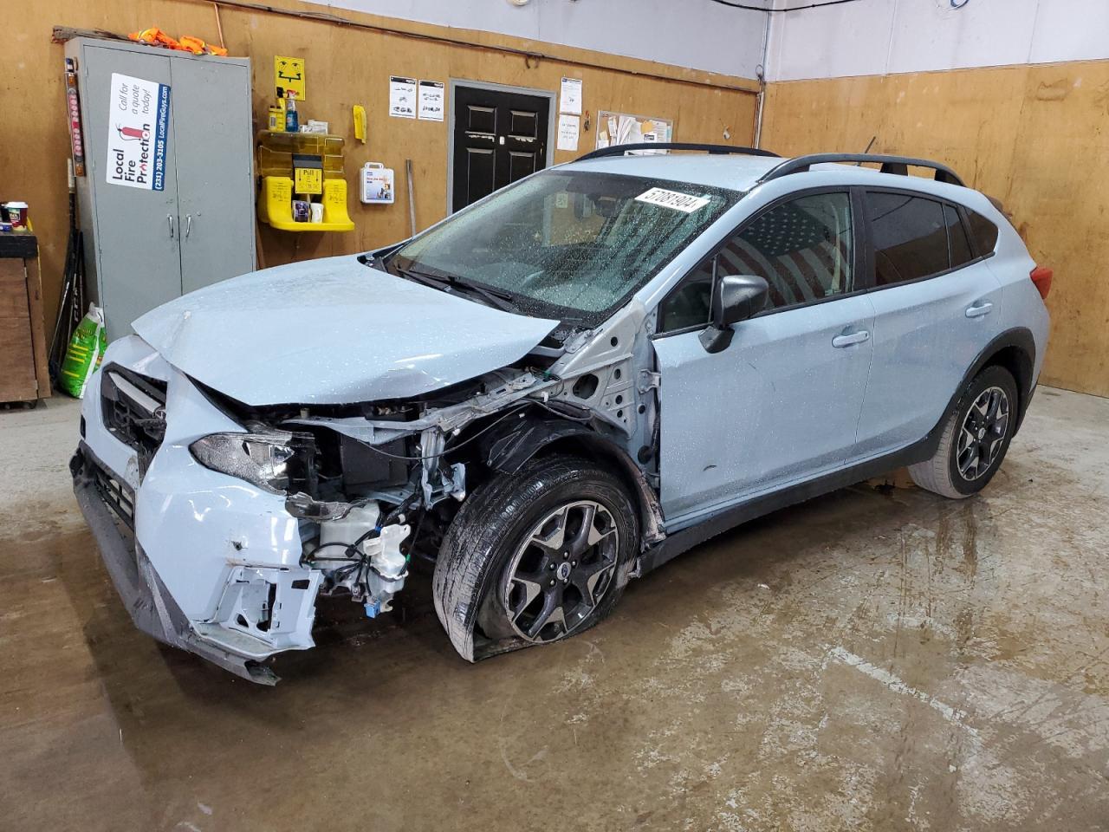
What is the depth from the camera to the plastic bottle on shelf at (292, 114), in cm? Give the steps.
Edge pixels: (292, 91), (292, 132)
Actual span parallel to the image plane ≈ 26.9 cm
Apparent span = 132 − 91 = 41 px
Focal length ≈ 840 px
Depth = focal length × actual span ÷ apparent span = 840 × 26.9 ÷ 41 = 551.1 cm
